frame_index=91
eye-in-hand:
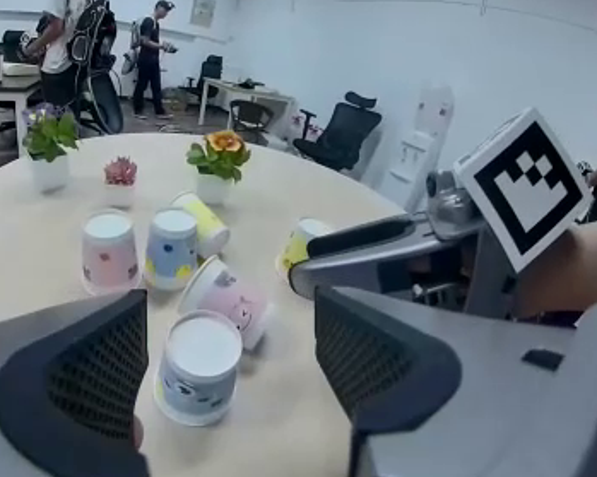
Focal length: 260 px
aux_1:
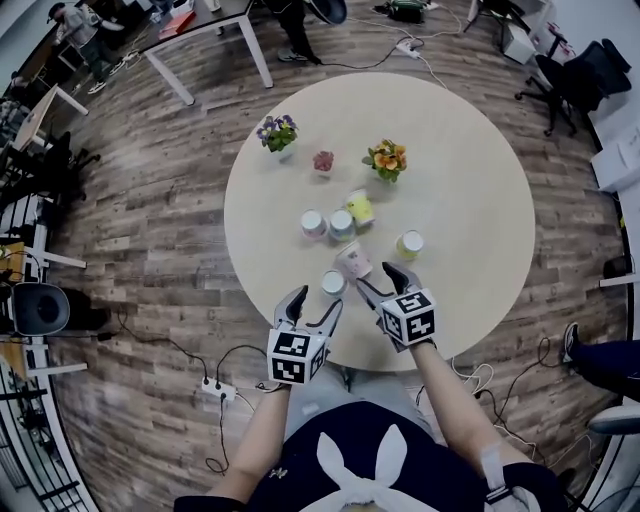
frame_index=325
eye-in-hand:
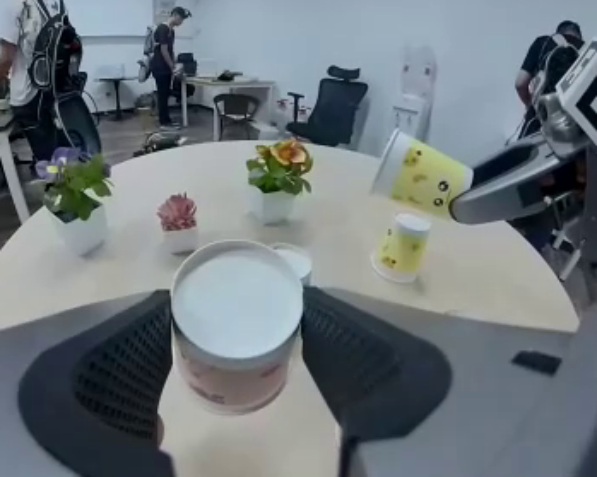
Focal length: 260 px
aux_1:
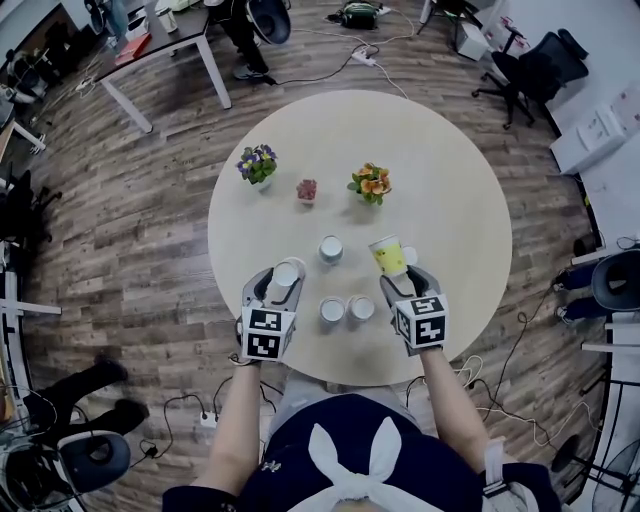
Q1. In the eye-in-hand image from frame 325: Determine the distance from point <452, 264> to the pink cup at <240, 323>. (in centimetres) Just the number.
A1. 43.1

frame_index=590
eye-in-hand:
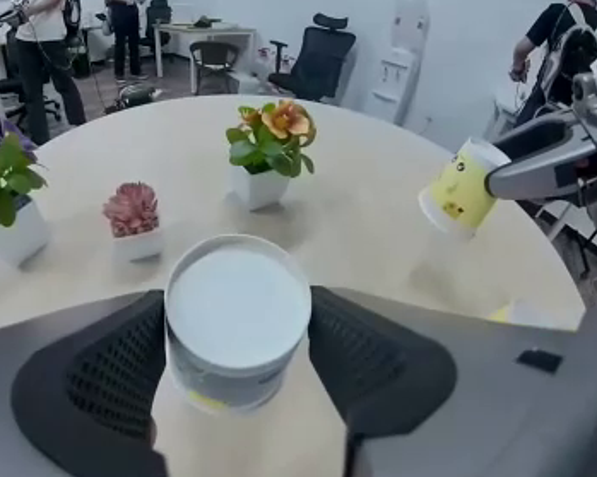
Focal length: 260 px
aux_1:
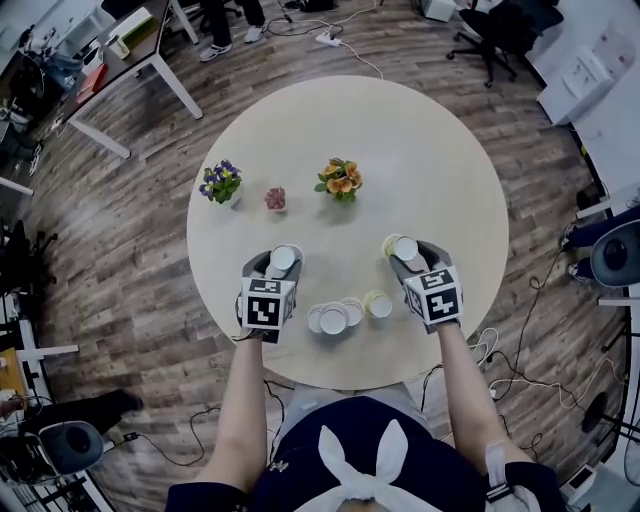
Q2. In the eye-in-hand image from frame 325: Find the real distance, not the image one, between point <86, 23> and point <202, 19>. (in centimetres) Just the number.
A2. 210.3

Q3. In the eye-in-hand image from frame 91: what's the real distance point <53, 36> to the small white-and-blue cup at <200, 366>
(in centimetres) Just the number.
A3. 174.6

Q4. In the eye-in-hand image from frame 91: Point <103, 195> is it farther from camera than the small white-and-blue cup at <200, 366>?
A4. Yes.

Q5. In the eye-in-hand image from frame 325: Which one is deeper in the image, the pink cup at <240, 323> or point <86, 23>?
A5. point <86, 23>

